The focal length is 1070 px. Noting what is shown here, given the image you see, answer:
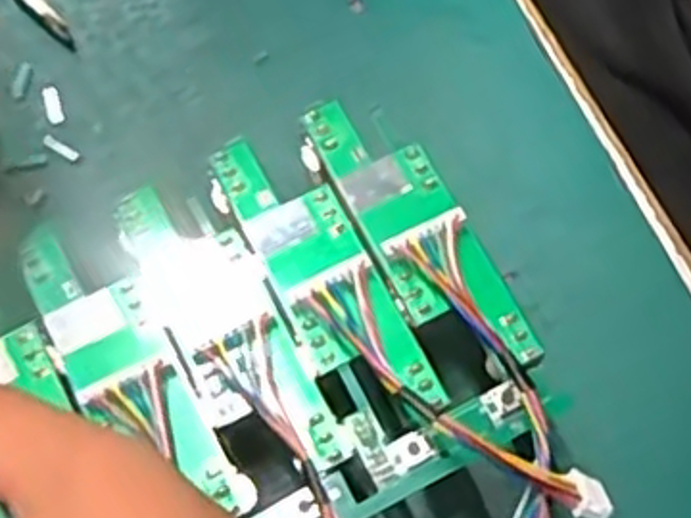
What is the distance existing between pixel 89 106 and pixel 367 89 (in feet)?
0.27

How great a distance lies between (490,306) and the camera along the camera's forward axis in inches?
9.94

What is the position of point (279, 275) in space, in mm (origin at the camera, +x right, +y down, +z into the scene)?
(-15, 4, 254)

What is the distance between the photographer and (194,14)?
0.33 metres

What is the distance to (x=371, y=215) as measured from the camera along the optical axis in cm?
26.2

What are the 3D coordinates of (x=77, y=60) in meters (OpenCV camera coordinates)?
(-0.080, -0.060, 0.326)

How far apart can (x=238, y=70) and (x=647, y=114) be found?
0.14 m

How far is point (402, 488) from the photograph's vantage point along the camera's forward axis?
23.8 cm

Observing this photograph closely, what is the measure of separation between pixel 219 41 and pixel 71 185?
0.205 ft

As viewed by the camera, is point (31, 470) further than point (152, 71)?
No

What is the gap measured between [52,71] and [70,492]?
15.6 cm

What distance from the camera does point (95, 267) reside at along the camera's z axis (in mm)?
300

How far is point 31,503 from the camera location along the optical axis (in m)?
0.21

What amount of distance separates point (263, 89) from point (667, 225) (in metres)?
0.12

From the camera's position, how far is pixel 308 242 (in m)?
0.26

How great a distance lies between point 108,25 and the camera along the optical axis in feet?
1.08

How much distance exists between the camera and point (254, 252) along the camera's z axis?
0.26 metres

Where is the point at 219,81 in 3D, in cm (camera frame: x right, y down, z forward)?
(-3.7, -5.3, 32.2)

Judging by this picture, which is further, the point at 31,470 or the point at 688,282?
the point at 688,282

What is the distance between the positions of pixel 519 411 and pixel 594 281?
7.0cm
